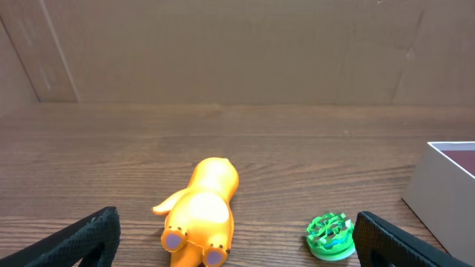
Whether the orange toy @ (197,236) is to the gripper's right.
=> no
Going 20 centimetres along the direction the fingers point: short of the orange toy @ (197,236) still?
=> no
